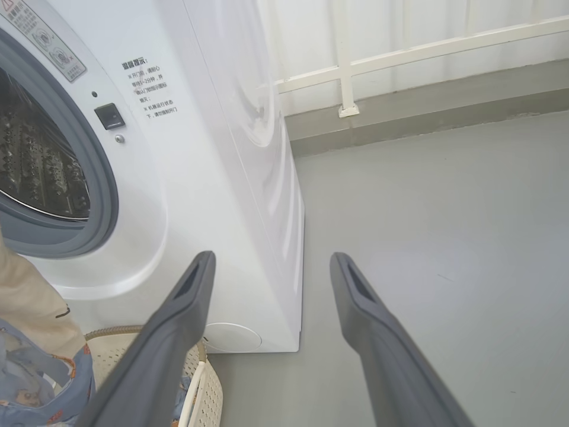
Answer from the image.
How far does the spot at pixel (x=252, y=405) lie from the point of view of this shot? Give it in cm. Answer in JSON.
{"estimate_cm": 45.3}

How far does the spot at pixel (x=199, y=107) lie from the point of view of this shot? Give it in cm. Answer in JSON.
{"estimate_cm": 23.1}

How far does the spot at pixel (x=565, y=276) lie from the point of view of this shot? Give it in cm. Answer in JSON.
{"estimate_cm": 51.1}

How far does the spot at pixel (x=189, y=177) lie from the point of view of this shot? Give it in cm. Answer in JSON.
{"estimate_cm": 27.1}

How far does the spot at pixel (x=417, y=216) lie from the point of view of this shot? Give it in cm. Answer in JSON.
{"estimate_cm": 70.5}

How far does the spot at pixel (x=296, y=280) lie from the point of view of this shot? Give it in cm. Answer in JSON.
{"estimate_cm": 53.6}

